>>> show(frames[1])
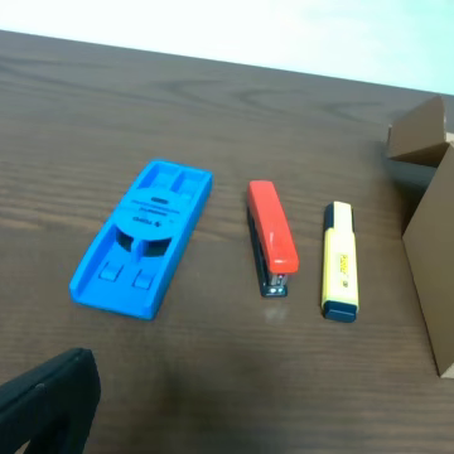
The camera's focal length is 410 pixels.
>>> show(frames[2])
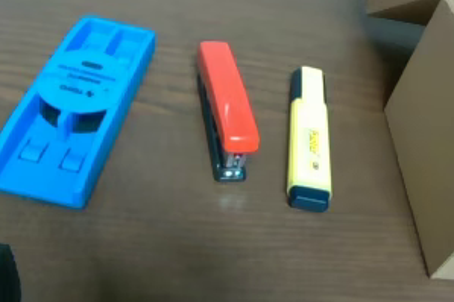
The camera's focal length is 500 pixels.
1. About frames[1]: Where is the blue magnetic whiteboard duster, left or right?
Left.
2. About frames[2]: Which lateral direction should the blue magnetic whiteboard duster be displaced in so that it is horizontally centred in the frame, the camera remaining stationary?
Right.
